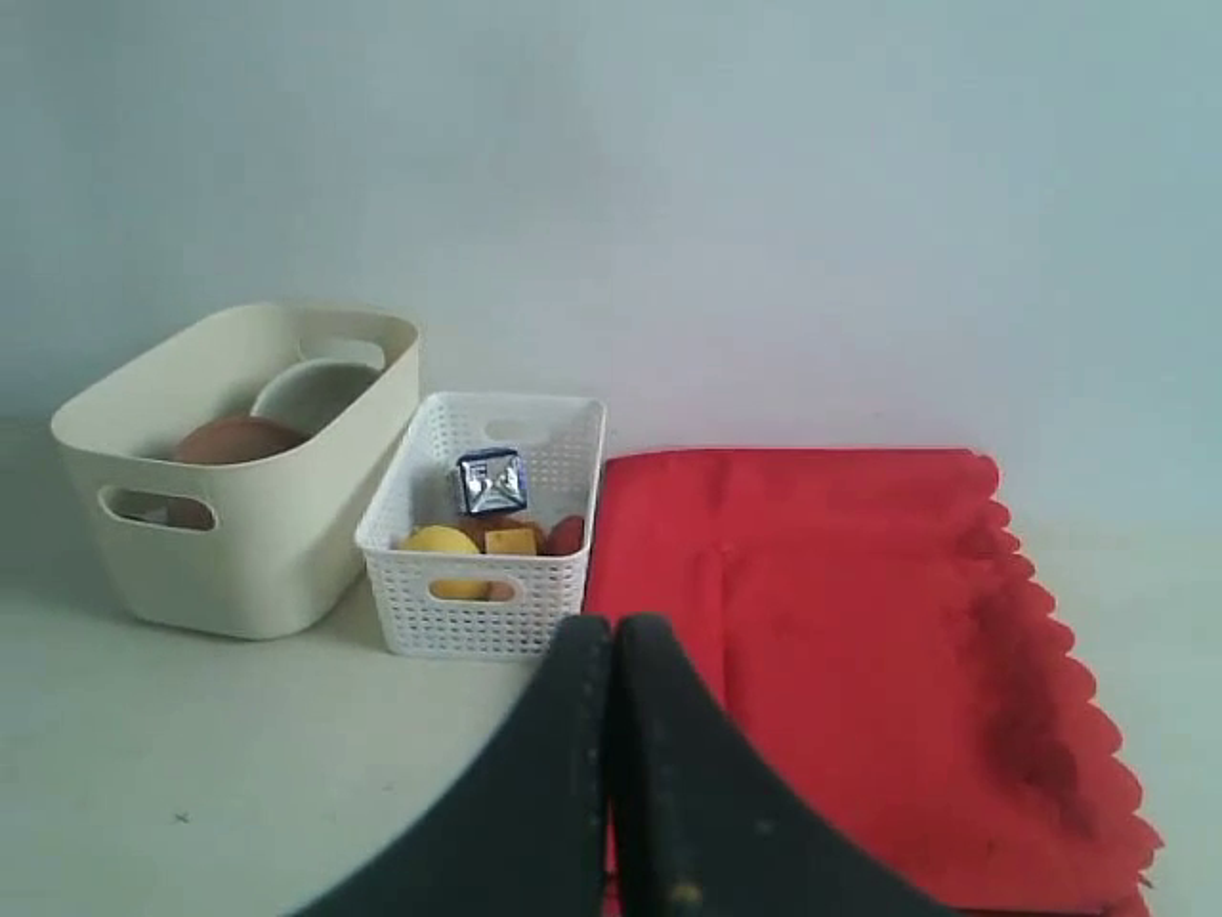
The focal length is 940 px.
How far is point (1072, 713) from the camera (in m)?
0.533
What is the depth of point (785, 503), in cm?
72.6
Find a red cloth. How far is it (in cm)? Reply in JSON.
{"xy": [850, 597], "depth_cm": 64.8}
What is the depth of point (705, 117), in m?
0.653
